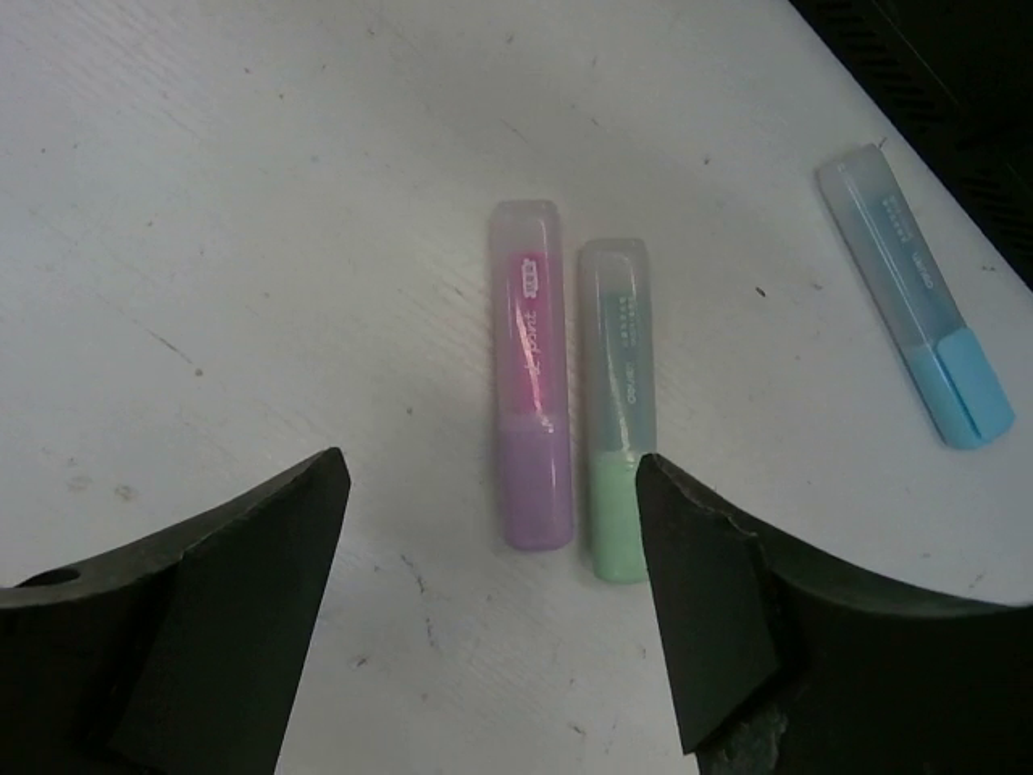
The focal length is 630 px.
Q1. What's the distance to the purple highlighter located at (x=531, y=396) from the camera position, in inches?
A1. It's 8.4 inches away.

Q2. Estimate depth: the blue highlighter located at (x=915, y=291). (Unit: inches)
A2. Maybe 8.8 inches.

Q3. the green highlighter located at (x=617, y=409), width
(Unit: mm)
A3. About 24 millimetres, judging by the image.

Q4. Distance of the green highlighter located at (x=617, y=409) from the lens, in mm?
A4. The depth is 218 millimetres.

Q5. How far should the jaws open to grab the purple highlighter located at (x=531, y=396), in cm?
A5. 2.5 centimetres

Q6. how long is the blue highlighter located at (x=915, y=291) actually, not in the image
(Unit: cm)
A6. Estimated 11.6 centimetres.

